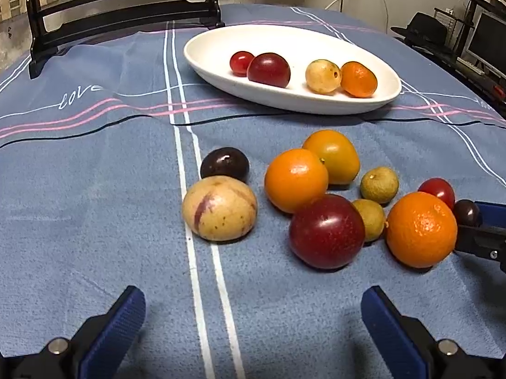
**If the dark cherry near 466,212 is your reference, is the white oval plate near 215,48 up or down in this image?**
Up.

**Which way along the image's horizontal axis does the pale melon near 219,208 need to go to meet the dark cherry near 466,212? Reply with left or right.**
Right.

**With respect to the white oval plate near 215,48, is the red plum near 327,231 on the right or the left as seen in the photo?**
Right.

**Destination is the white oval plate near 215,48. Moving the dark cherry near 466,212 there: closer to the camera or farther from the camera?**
Farther.

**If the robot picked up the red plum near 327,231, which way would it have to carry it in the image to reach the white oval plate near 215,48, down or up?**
Up.

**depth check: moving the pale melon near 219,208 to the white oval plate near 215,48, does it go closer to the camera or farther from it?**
Farther.

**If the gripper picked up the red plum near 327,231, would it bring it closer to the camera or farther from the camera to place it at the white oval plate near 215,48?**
Farther.

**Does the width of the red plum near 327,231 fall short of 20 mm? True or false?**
False.

